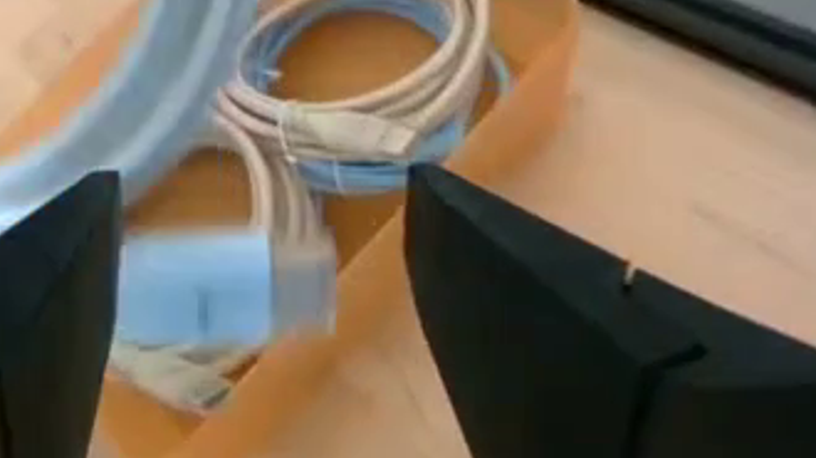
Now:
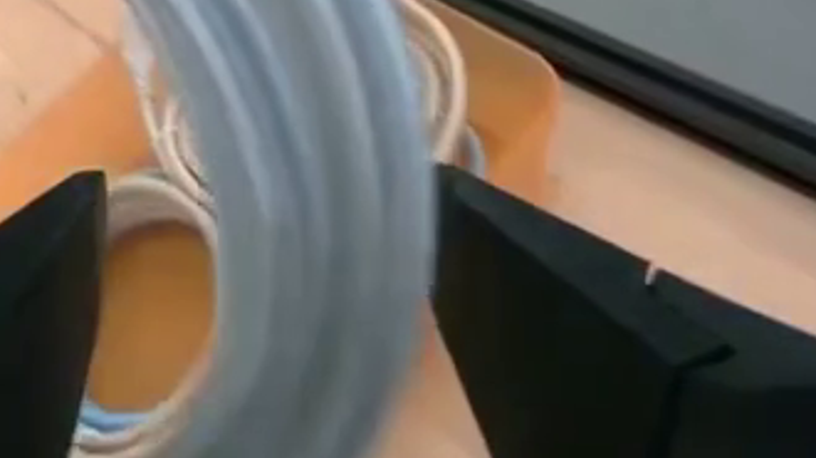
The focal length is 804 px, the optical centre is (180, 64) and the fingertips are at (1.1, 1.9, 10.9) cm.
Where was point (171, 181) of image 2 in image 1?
[215, 108]
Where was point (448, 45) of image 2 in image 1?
out of view
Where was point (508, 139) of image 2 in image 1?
[527, 62]
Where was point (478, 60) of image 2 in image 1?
out of view
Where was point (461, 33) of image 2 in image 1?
out of view
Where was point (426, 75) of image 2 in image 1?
out of view
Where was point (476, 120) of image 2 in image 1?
[497, 42]
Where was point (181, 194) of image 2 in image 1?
[225, 120]
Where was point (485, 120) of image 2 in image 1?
[508, 42]
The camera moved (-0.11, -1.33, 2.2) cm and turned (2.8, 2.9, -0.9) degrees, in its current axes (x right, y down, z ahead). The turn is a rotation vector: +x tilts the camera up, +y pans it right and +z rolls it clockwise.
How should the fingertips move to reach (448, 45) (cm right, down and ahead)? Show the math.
Match in image 1: out of view, so can't triangulate
Depth ≈ 32.7 cm
Right of the camera = (x - centre x) × depth / focal length = (448 - 180) × 32.7 / 804 = 10.9 cm
Down from the camera = (y - centre y) × depth / focal length = (45 - 64) × 32.7 / 804 = -0.8 cm
Offset = (right, down, depth) - fingertips = (10.9, -0.8, 32.7) - (1.1, 1.9, 10.9) = (9.8, -2.7, 21.8) cm
Between the fingers? no
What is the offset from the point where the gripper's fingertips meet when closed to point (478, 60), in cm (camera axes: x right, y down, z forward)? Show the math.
Match in image 1: out of view, so can't triangulate
Depth ≈ 33.0 cm
Right of the camera = (x - centre x) × depth / focal length = (478 - 180) × 33.0 / 804 = 12.2 cm
Down from the camera = (y - centre y) × depth / focal length = (60 - 64) × 33.0 / 804 = -0.2 cm
Offset = (right, down, depth) - fingertips = (12.2, -0.2, 33.0) - (1.1, 1.9, 10.9) = (11.1, -2.1, 22.1) cm
Between the fingers? no
